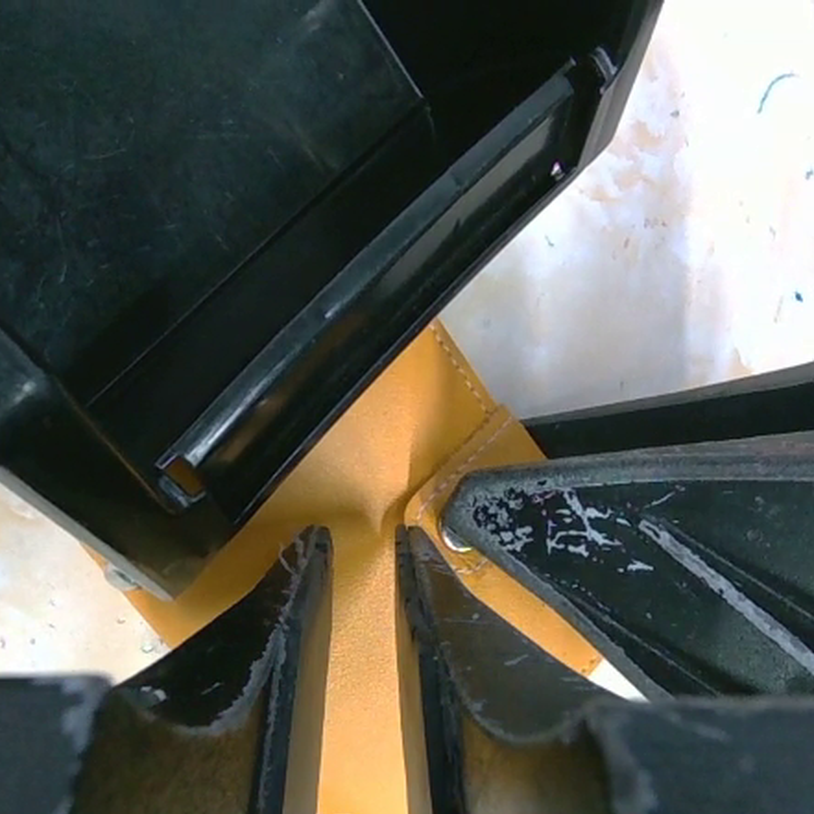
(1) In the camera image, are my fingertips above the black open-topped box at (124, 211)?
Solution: No
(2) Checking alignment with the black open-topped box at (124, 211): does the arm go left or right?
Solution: Left
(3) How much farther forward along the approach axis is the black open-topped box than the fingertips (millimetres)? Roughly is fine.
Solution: About 42 mm
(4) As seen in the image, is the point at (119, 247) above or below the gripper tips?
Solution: Above
